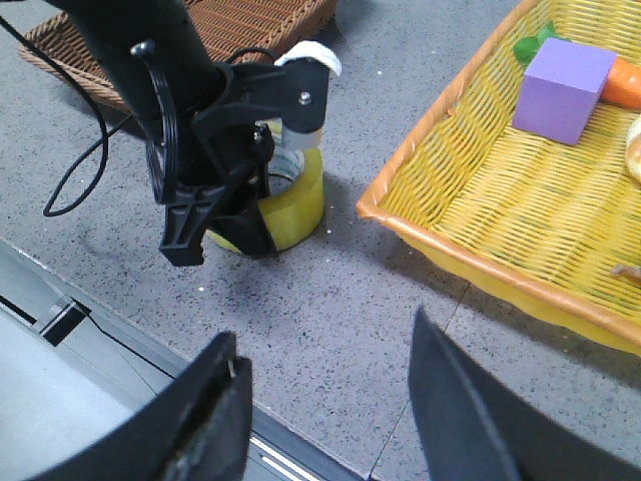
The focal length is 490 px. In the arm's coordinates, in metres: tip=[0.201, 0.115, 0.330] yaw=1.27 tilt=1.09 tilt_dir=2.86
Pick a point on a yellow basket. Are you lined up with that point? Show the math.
Yellow basket: pixel (531, 215)
Where the gripper would land if it went straight down: below the image
Gap right in the image ≈ 0.157 m
Gap up in the image ≈ 0.220 m
Image right, in the arm's axes = (cos(yaw), sin(yaw)) = (cos(1.27), sin(1.27)) = (0.296, 0.955)
Image up, in the arm's axes = (-sin(yaw), cos(yaw)) = (-0.955, 0.296)
Move = gap right · image right + gap up · image up = 0.157 · (0.296, 0.955) + 0.220 · (-0.955, 0.296) = (-0.164, 0.215) m
Target = tip + move = (0.201, 0.115) + (-0.164, 0.215) = (0.037, 0.330) m
Length of the move = √((-0.164)² + 0.215²) = 0.270 m
Lined up (within 0.02 m)? 0.270 ≥ 0.02, so no
